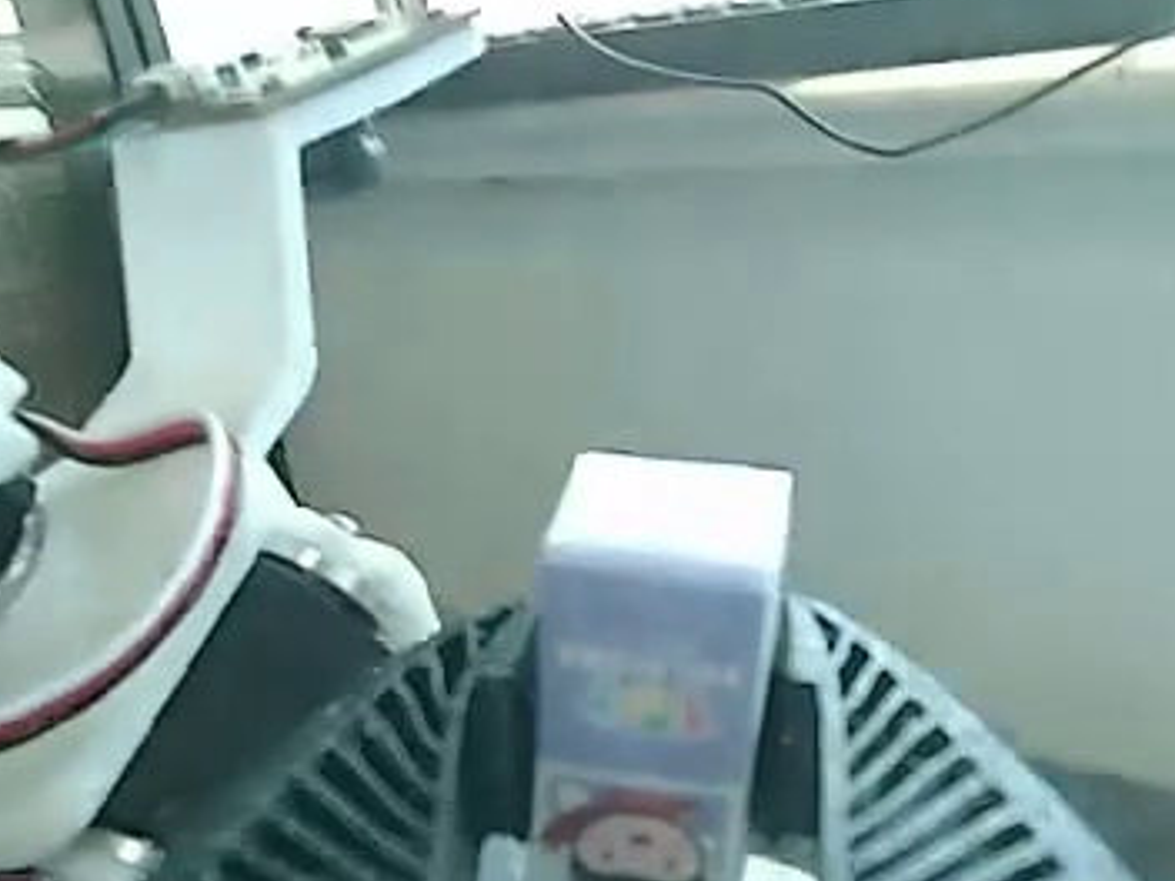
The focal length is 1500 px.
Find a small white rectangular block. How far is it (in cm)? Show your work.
Location: (652, 782)
Endpoints: (530, 797), (750, 815)
Size in the image = sqrt((750 - 530)^2 + (815 - 797)^2) = 221 px
Real size ≈ 1.7 cm
Distance = focal length * real size / size in the image = 1500 * 1.7 / 221 = 11.5 cm
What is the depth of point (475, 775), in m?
0.109
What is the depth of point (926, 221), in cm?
52.0
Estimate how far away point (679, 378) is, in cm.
62.0
